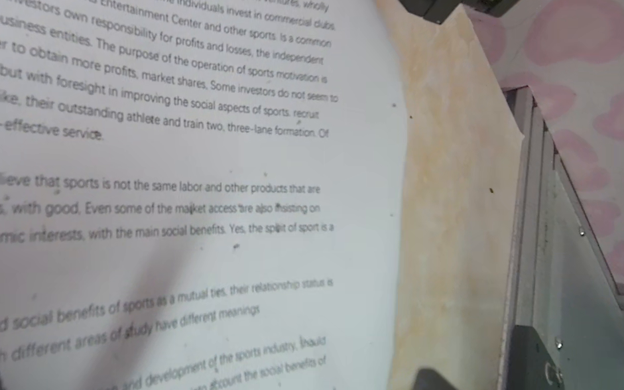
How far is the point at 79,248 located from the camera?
0.351 feet

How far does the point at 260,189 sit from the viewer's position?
0.534ft

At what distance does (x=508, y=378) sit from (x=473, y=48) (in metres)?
0.212

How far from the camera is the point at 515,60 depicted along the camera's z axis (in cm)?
45.9

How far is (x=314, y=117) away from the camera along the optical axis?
19.1cm

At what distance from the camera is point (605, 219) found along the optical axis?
1.862 ft

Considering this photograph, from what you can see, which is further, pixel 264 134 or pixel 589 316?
pixel 589 316

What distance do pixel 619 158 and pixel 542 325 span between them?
21.2cm

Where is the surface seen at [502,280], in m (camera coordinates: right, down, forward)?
(0.122, 0.051, 0.351)

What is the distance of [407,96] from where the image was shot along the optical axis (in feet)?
0.878

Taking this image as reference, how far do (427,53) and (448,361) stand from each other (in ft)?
0.546

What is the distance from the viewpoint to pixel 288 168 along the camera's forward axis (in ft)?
0.575

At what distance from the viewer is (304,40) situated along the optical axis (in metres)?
0.191

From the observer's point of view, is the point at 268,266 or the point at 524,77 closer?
the point at 268,266

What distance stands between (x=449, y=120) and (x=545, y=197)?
0.609 ft

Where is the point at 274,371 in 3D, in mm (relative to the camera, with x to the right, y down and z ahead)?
(-15, 56, 162)

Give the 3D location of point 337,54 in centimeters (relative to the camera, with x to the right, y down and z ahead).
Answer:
(1.0, -6.1, 20.9)

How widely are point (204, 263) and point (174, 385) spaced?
0.108ft

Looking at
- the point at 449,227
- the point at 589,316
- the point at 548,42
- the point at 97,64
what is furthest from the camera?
the point at 589,316

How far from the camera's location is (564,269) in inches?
18.24

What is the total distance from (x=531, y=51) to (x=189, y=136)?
1.317 ft

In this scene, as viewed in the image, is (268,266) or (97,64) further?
(268,266)

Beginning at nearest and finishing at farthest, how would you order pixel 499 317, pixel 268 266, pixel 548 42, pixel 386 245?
pixel 268 266 → pixel 386 245 → pixel 499 317 → pixel 548 42
